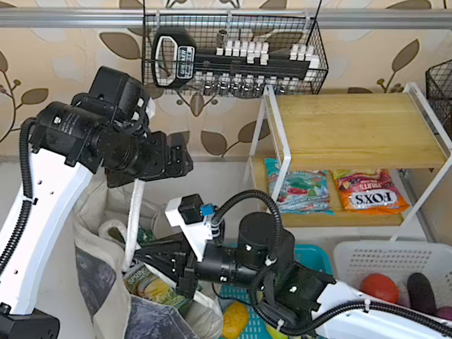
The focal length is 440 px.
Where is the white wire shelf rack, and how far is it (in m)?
(324, 155), 0.776 m
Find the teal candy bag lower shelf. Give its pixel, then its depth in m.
(301, 192), 0.910 m
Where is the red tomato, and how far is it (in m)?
(379, 282), 0.936 m
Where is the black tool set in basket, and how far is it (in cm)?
(236, 69), 85.2 cm
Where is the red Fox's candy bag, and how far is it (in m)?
(361, 190), 0.914 m
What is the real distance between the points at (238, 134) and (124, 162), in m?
0.660
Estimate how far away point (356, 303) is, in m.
0.542
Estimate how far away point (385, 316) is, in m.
0.512
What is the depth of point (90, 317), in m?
0.816
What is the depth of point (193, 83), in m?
0.880
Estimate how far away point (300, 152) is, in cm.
78.5
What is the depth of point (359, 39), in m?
0.987
